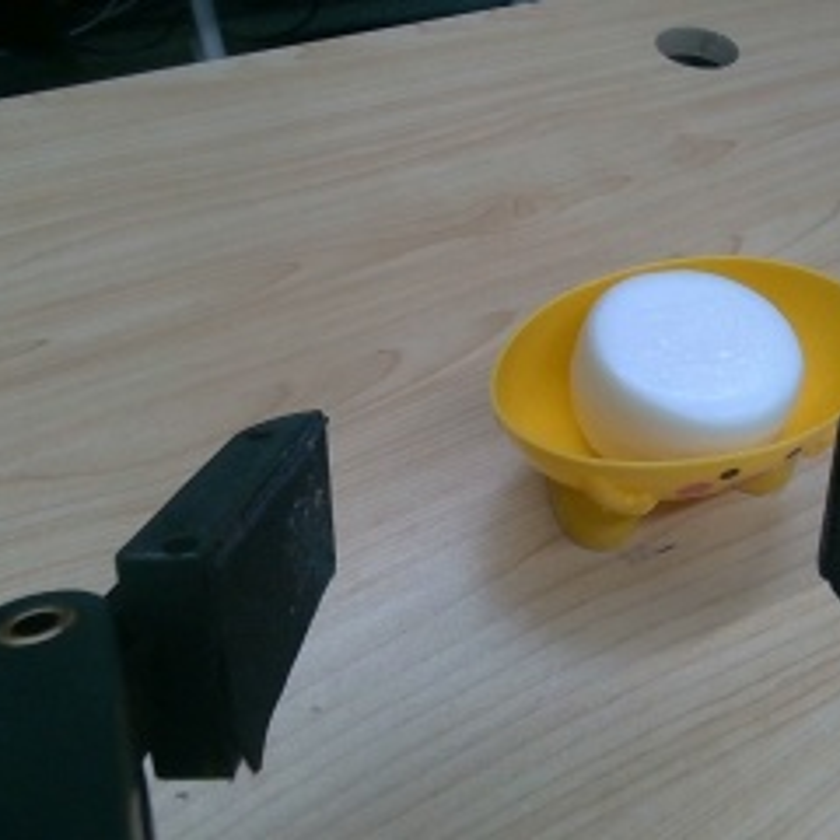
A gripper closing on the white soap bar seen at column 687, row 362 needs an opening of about 6.4 centimeters.
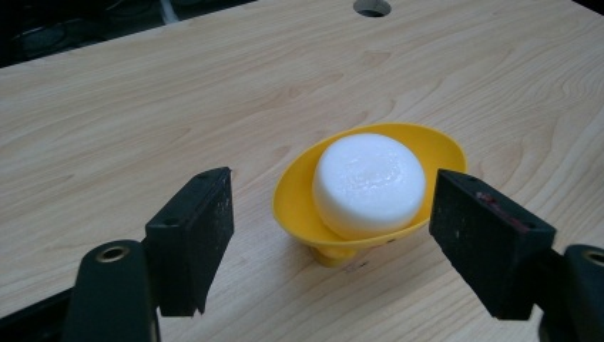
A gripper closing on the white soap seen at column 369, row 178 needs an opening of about 6.5 centimeters.
